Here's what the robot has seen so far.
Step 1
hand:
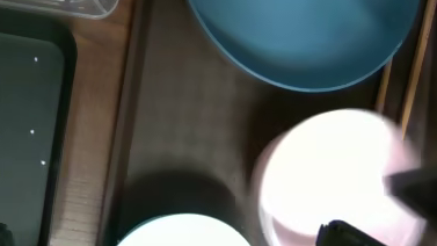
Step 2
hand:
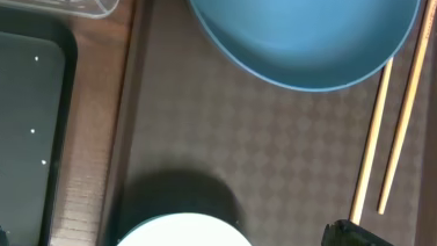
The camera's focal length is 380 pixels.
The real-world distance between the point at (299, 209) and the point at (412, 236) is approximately 0.116 m.
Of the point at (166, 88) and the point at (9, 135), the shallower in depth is the point at (9, 135).
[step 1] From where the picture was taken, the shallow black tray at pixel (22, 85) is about 0.261 m away.
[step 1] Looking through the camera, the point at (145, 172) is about 0.292 m away.
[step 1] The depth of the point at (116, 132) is 0.284 m.
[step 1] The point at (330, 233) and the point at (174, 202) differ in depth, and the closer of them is the point at (330, 233).
